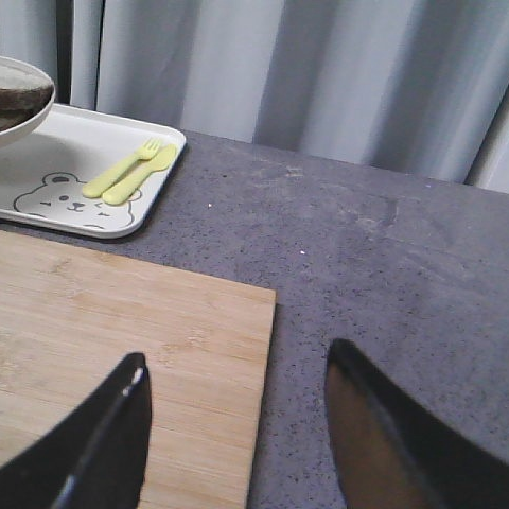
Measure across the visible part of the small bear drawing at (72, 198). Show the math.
Actual size ≈ 10.3 cm
Edge pixels: (32, 189), (132, 213)
Size in the image = √((132 - 32)² + (213 - 189)²) = 103 px
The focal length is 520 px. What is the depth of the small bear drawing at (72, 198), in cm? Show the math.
Depth = focal length · actual size / size in the image = 520 · 10.3 / 103 = 52.0 cm
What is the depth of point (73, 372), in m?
0.335
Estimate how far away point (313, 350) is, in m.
0.405
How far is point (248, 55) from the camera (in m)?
0.682
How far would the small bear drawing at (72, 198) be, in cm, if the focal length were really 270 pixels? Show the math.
Depth = focal length · actual size / size in the image = 270 · 10.3 / 103 = 27.0 cm
